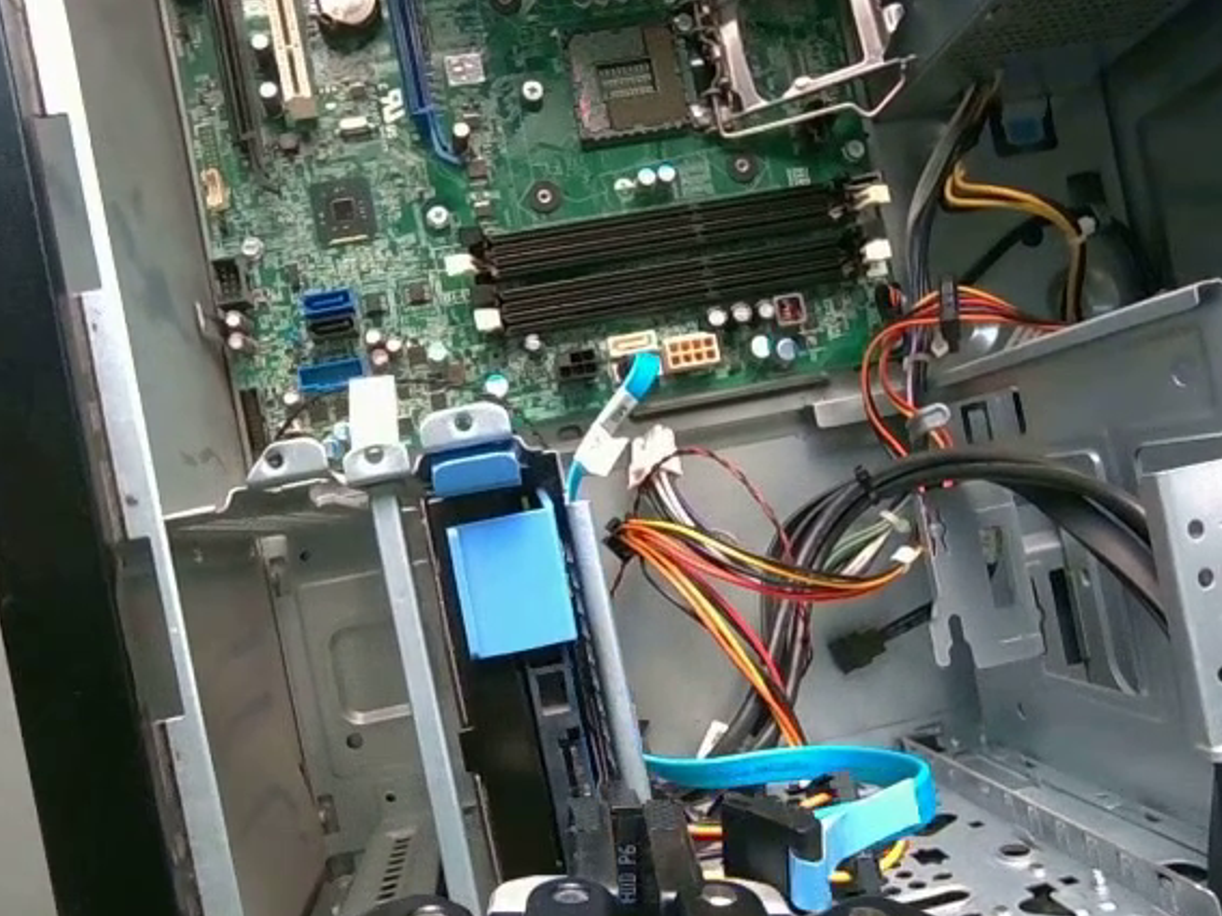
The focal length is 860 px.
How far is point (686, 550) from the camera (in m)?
0.277
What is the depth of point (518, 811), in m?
0.168
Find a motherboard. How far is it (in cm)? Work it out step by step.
Location: (479, 188)
Edge pixels: (205, 214), (882, 190)
Apparent size = √((882 - 205)² + (214 - 190)²) = 677 px
Actual size ≈ 23.9 cm
Depth = focal length · actual size / apparent size = 860 · 23.9 / 677 = 30.4 cm
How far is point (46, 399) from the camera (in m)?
0.142
